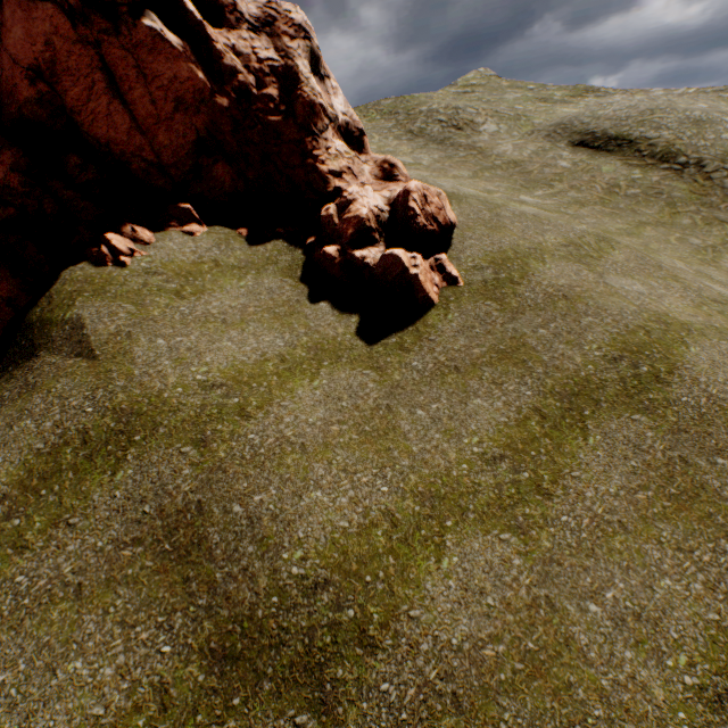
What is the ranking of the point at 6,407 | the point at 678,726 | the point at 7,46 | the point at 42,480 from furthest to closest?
the point at 7,46 → the point at 6,407 → the point at 42,480 → the point at 678,726

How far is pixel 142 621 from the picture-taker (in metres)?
4.12

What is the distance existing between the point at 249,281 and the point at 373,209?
10.2ft

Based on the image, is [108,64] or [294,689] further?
[108,64]

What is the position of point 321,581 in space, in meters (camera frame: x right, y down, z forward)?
(-0.50, 2.56, 4.28)

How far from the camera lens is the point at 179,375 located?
5781 millimetres

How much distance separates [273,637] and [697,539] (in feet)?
17.7

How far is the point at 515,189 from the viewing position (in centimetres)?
2017

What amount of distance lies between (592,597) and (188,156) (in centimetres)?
1108

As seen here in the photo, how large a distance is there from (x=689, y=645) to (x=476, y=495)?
2.65 m

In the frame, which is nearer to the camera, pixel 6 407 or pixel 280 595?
pixel 280 595

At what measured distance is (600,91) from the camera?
41.0 meters

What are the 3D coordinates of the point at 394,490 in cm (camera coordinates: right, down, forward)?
(42, 175, 501)

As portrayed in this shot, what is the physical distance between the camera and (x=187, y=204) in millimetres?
8734

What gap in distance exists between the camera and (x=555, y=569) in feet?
14.8

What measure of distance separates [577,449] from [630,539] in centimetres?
128

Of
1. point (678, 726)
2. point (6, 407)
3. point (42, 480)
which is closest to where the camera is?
point (678, 726)

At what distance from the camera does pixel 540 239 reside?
30.6 ft

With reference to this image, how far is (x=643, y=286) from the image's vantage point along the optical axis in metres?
8.42

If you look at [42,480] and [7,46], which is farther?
[7,46]

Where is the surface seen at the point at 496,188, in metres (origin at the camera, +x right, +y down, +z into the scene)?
(7.34, -9.74, 20.17)

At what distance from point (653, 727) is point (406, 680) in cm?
249

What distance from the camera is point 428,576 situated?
4.40 meters
